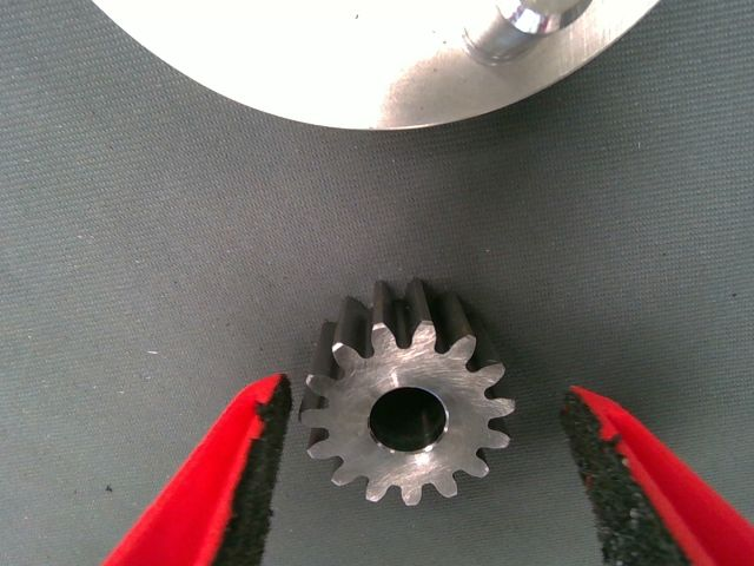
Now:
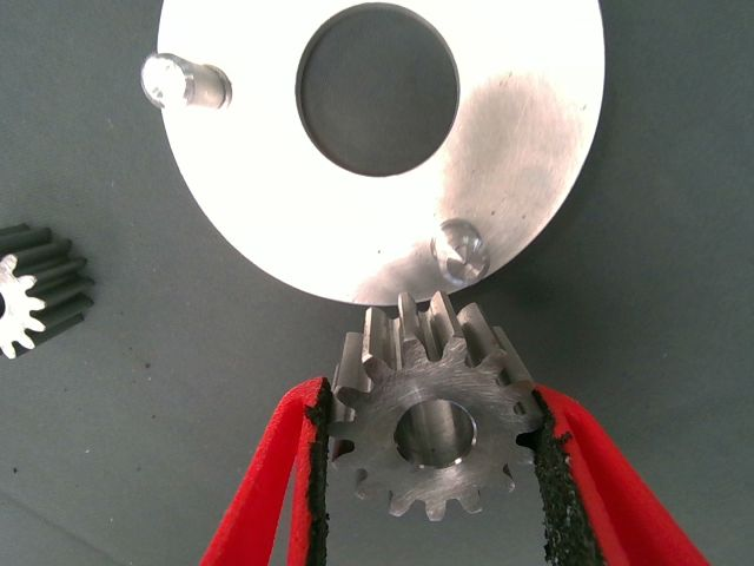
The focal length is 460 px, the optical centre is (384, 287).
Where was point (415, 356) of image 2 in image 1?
moved
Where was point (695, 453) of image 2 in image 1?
out of view
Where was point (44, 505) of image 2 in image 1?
out of view
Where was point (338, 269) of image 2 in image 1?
[301, 59]
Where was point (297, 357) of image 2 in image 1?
[221, 236]
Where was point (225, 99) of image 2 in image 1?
out of view
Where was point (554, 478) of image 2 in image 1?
on the gripper
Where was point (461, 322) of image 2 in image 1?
on the gripper
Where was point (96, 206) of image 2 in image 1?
out of view
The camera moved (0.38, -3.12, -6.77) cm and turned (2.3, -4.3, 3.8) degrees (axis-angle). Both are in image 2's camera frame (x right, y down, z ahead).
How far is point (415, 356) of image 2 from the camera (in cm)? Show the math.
In image 1: it moved, so can't triangulate
Estimated depth ≈ 8.3 cm
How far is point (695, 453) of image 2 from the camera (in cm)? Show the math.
In image 1: out of view, so can't triangulate
Estimated depth ≈ 18.0 cm
